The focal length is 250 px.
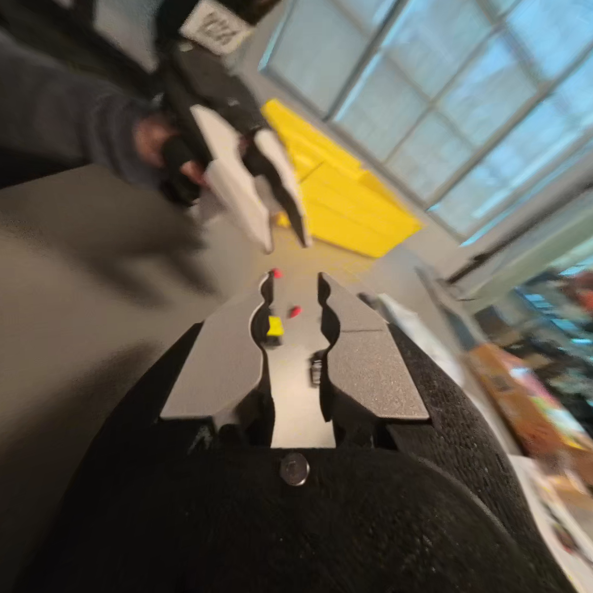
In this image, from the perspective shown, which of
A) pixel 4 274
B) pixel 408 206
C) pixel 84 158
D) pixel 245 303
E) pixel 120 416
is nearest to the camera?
pixel 120 416

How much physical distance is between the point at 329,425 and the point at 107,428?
154mm

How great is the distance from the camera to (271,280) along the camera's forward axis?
5.26 inches

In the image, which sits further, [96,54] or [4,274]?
[96,54]

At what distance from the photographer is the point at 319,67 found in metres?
2.242

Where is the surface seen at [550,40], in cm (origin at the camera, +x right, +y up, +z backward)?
(212.4, 214.2, -208.3)

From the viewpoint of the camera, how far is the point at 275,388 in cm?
17.7

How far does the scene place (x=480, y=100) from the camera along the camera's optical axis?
7.681 ft

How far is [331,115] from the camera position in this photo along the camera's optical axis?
2.407 m

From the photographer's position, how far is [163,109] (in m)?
0.160

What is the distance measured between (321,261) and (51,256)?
11.17 inches

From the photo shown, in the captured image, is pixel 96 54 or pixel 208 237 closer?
pixel 208 237

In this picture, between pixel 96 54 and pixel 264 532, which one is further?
pixel 96 54

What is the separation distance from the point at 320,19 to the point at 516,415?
118.21 inches

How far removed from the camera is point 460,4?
6.502 feet

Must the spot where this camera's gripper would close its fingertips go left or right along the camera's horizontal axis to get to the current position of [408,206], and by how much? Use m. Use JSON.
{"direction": "right", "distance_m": 1.305}

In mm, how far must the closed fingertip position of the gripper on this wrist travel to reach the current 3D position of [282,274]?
126

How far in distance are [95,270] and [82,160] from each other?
0.418ft

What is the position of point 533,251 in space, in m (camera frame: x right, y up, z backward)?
(2.639, 0.500, -2.766)

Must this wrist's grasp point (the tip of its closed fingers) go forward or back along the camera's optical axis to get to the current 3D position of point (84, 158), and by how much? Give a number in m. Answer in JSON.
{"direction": "forward", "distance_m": 0.060}

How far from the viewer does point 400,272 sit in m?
0.567

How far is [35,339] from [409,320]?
1.284 feet

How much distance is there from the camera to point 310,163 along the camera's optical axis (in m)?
0.336

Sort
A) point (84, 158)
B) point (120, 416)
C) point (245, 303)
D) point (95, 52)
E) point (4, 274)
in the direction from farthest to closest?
point (95, 52) > point (84, 158) > point (4, 274) > point (245, 303) > point (120, 416)

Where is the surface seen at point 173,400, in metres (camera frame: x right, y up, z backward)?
(-0.034, -0.028, -0.068)

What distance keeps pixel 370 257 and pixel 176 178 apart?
1.330 feet

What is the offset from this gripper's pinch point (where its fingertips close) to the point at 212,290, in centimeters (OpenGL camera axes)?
(-6.8, -0.9, -5.0)
